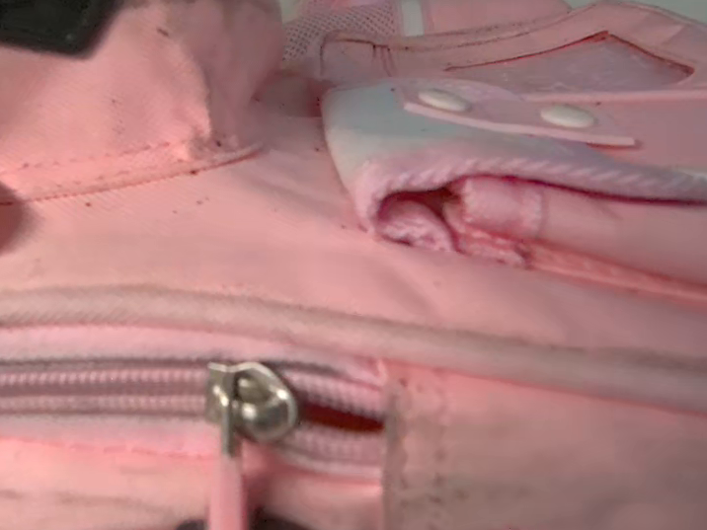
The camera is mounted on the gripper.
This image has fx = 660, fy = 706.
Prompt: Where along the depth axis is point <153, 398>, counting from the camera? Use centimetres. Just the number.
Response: 10.1

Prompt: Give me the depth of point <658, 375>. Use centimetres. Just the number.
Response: 10.3

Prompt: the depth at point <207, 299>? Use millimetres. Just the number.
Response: 99

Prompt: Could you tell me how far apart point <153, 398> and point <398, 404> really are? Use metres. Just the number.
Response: 0.036

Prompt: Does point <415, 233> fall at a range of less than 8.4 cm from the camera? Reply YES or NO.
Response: NO

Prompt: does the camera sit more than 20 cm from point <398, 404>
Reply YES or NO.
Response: NO

